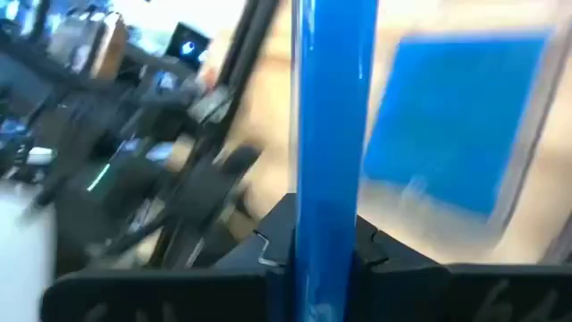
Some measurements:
Operator: Out of pixel x=223, y=125 and pixel x=426, y=173, which is closer in?
Robot: Pixel x=426, y=173.
Operator: Which object, pixel x=405, y=97 or pixel x=74, y=209, has more distance to the camera?
Robot: Pixel x=405, y=97.
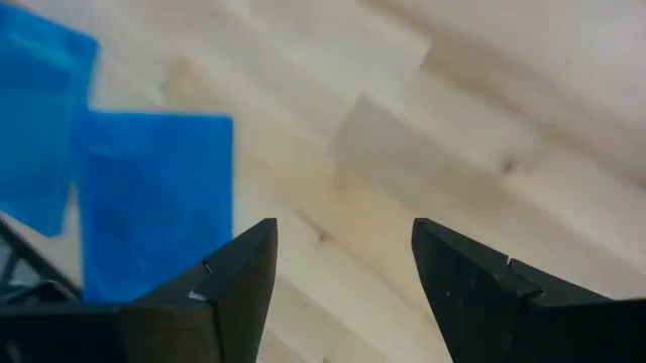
Operator: Out of pixel x=621, y=156 and pixel x=538, y=286, which is closer in?
Robot: Pixel x=538, y=286.
Operator: Which object, pixel x=595, y=119 or pixel x=357, y=294, has more distance to the camera?
Robot: Pixel x=357, y=294.
